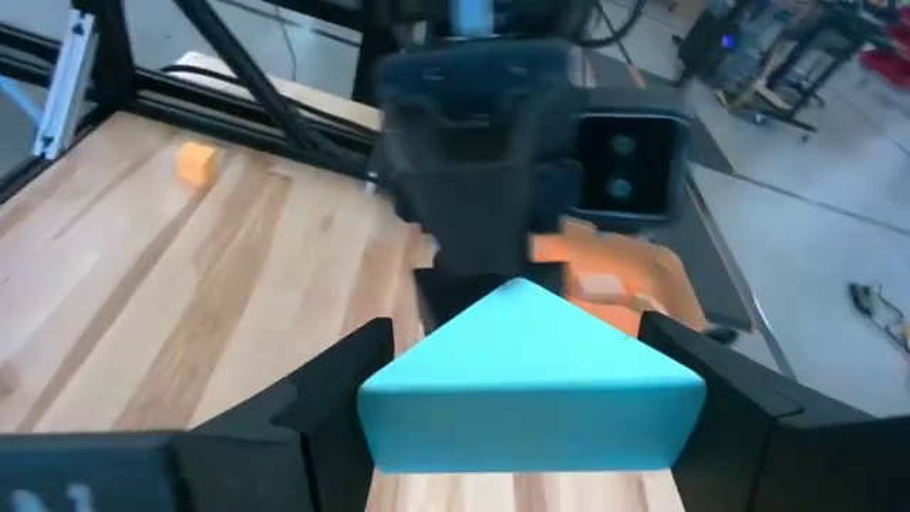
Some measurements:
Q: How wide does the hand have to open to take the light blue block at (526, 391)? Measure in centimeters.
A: Probably around 5.4 cm.
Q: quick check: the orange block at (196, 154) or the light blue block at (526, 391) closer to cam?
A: That's the light blue block.
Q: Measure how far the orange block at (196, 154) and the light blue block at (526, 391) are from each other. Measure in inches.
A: Around 21.1 in, point to point.
